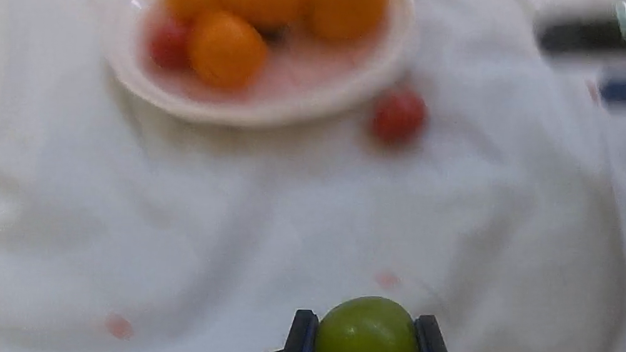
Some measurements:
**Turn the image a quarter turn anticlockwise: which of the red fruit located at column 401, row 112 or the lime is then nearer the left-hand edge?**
The red fruit

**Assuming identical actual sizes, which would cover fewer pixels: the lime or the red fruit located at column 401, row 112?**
The red fruit

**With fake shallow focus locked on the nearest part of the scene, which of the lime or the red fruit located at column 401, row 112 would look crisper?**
The lime

